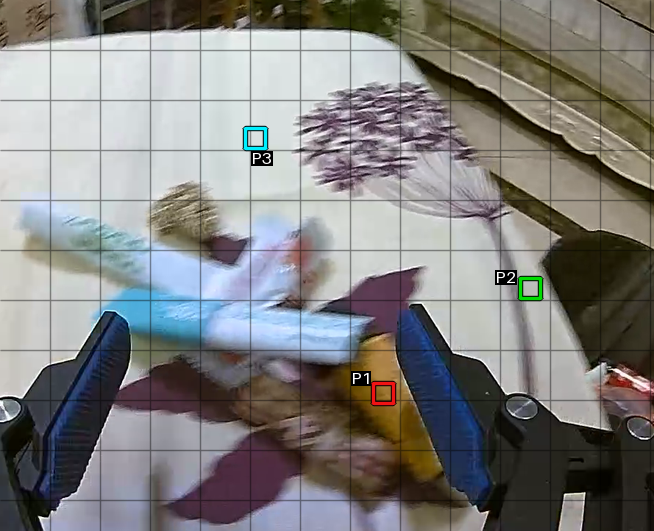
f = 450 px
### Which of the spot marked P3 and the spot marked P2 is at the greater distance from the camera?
The spot marked P3.

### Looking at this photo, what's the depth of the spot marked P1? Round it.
0.14 m.

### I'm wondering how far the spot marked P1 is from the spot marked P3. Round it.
0.16 m.

